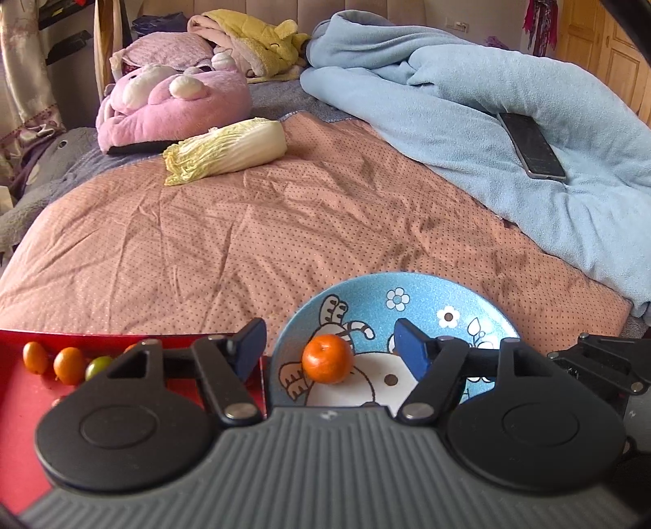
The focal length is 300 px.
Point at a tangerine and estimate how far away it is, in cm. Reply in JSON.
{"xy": [328, 359], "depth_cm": 20.8}
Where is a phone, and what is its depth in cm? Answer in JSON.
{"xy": [539, 160], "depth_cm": 37.2}
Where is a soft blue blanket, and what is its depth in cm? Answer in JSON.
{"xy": [588, 224], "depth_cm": 28.8}
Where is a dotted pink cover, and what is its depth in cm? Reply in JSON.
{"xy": [127, 254], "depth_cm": 31.7}
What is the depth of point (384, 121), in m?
0.495
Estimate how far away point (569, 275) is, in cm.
28.5
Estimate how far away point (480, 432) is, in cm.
4.6
